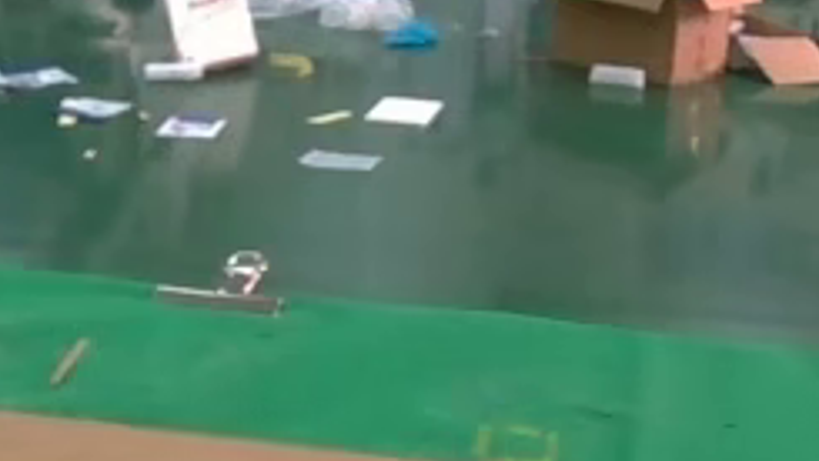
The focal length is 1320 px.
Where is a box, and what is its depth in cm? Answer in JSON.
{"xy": [650, 15], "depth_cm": 398.3}
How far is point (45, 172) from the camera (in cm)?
306.9
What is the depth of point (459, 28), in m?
4.42
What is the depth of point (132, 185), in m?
3.03
